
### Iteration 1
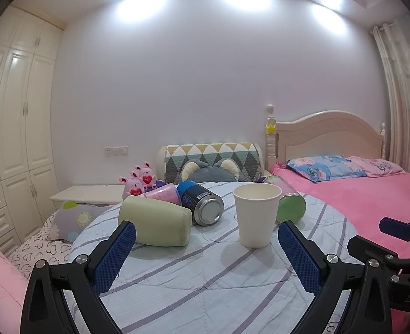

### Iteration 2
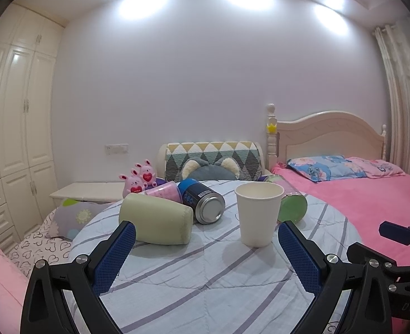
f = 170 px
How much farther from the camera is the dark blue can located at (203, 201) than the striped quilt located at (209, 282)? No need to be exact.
0.13 meters
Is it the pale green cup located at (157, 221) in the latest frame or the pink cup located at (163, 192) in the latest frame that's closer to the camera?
the pale green cup
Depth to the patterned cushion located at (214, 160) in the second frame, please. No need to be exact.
1.16 meters
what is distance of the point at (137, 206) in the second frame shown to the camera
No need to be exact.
0.24 meters
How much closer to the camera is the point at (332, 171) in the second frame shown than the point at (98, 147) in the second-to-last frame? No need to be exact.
0.38 meters
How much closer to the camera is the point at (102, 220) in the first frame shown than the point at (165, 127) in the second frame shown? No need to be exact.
1.01 meters
